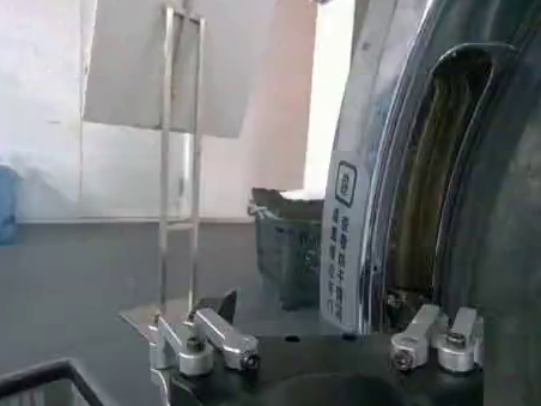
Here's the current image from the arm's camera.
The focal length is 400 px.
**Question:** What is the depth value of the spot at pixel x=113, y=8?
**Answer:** 116 cm.

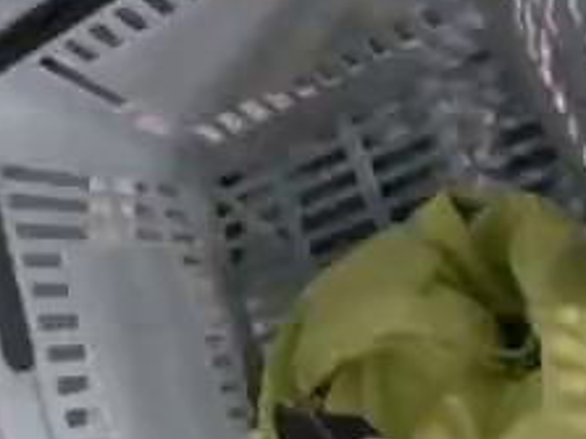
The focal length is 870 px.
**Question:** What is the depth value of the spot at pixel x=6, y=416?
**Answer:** 38 cm.

